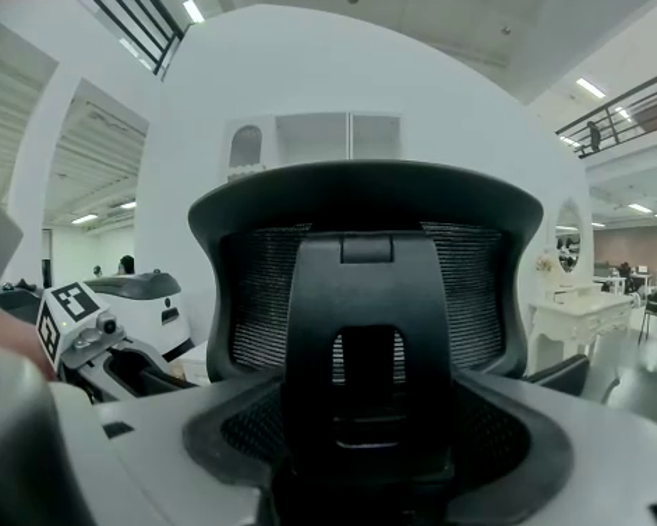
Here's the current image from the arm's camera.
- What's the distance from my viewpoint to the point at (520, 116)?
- 1.054 m
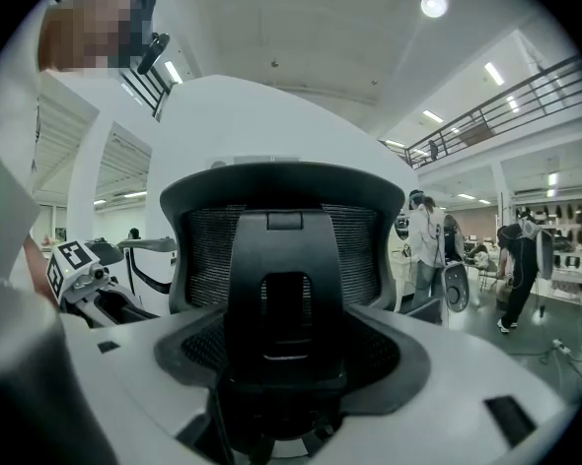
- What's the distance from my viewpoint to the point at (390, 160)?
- 1.864 m
